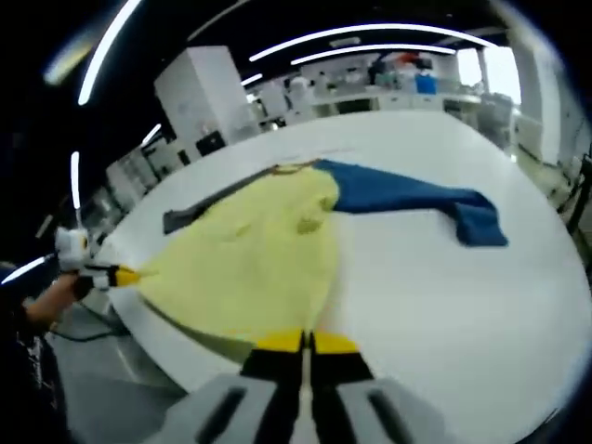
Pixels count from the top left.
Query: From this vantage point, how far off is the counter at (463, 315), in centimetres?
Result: 11.0 centimetres
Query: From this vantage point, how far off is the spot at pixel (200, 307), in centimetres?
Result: 19.6 centimetres
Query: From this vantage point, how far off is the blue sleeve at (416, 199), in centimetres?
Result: 23.3 centimetres
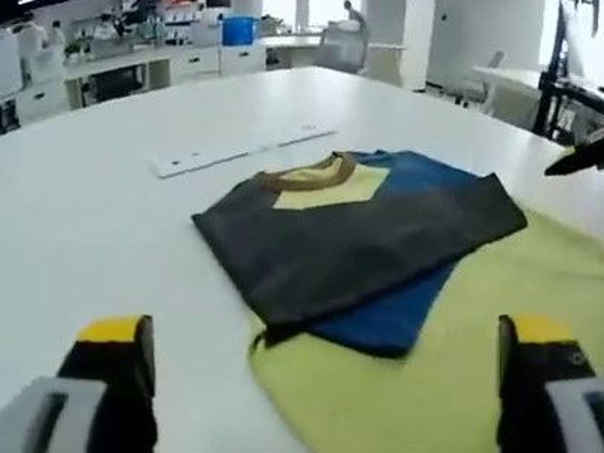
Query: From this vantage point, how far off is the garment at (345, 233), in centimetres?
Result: 28.9 centimetres
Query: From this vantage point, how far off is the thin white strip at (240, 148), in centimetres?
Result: 45.4 centimetres
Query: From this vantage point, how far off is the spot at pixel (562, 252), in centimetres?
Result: 25.4 centimetres
